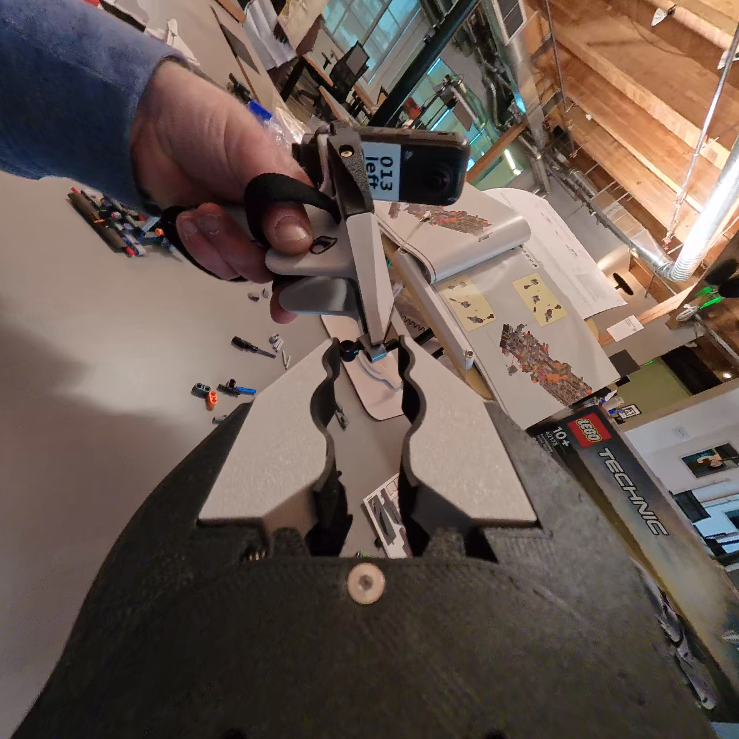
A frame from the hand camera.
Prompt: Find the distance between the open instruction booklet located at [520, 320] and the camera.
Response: 462 mm

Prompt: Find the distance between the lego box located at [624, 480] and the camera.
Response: 425 mm

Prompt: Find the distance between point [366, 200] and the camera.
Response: 152 mm

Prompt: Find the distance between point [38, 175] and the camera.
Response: 189 mm

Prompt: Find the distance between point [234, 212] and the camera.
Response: 182 mm

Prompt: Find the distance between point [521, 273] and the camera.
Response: 489 mm

